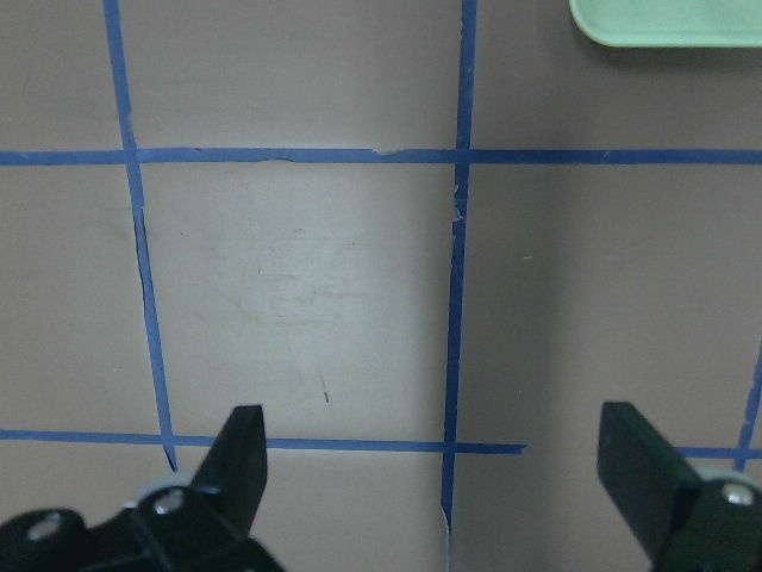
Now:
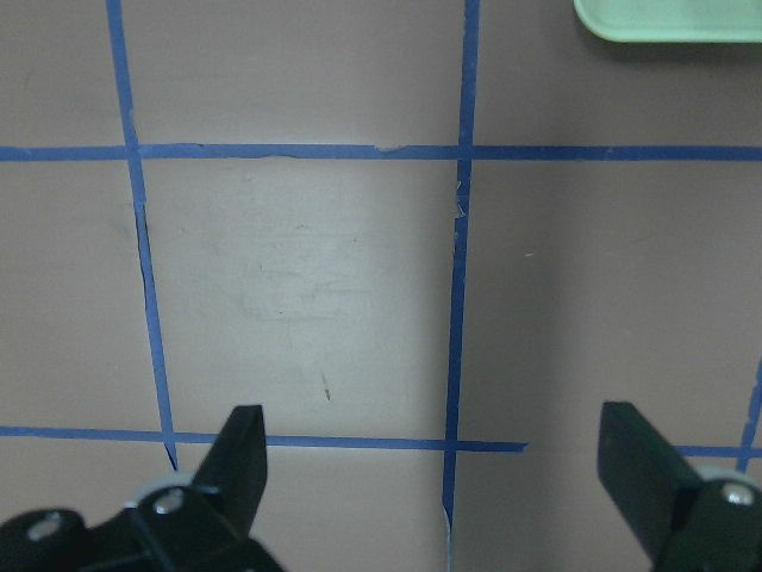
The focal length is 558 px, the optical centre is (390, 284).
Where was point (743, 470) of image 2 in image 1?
[741, 470]
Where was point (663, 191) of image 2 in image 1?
[660, 194]
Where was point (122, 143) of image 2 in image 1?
[120, 147]
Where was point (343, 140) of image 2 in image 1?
[341, 144]
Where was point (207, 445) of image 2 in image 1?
[206, 447]
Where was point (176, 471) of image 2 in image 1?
[176, 472]
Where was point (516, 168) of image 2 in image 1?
[513, 172]
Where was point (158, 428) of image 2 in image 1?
[157, 431]
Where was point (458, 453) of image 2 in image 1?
[457, 455]
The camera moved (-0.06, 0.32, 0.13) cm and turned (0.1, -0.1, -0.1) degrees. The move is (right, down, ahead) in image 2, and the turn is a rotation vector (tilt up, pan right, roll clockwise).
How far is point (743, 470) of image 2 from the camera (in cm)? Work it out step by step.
Match in image 1: (741, 470)
Lens distortion: small
With the camera's turn undone = (741, 470) rotated by (-0.1, 0.1, 0.1) degrees = (742, 472)
Shift in y = 472 − 470 = 2 px, too small to triangulate
Depth ≈ 45.8 cm
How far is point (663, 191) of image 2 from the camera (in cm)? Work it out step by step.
Match in image 1: (660, 194)
Lens distortion: small
With the camera's turn undone = (660, 194) rotated by (-0.1, 0.1, 0.1) degrees = (661, 195)
Shift in y = 195 − 191 = 4 px, too small to triangulate
Depth ≈ 39.6 cm
